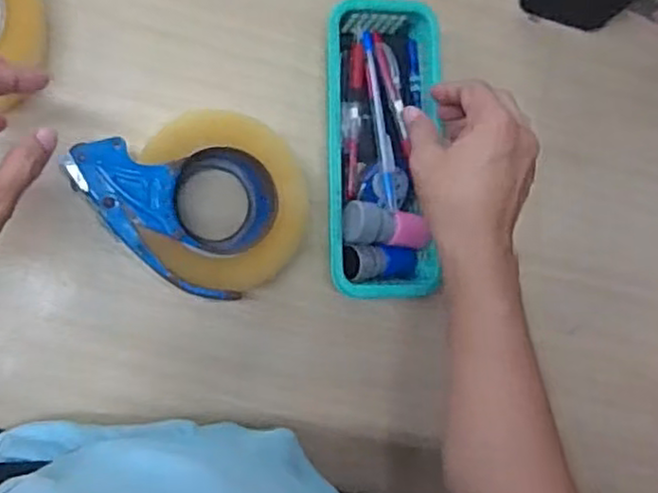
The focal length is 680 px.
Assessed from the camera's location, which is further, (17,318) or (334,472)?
(334,472)

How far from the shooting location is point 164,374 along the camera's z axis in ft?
1.68

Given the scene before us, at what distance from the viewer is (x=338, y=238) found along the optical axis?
0.53 metres

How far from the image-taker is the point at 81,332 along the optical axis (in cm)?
49.2

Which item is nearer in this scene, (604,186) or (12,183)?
(12,183)

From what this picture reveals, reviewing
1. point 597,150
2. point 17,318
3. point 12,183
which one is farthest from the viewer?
point 597,150

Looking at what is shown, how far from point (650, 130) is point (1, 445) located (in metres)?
0.62

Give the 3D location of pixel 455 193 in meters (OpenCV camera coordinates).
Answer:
(0.073, -0.033, 0.440)

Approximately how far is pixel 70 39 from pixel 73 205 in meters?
0.13

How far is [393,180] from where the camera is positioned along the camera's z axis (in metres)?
0.54

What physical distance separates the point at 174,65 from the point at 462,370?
12.60 inches

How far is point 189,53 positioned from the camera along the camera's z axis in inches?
21.53

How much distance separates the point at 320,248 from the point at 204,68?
0.575ft

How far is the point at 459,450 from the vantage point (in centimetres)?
42.6

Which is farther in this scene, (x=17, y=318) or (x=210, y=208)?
(x=210, y=208)

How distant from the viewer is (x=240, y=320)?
0.54m

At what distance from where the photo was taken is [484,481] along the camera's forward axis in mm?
412

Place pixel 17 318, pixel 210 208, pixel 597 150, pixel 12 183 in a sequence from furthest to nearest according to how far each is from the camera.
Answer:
pixel 597 150
pixel 210 208
pixel 17 318
pixel 12 183

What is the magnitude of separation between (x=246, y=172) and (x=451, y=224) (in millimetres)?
163

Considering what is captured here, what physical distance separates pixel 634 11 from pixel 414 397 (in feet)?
1.32

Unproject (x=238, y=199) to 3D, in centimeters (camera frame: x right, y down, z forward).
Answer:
(-7.6, -3.8, 54.6)

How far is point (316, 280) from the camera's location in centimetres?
55.4

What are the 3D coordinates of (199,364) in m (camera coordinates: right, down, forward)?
(-0.104, 0.093, 0.523)
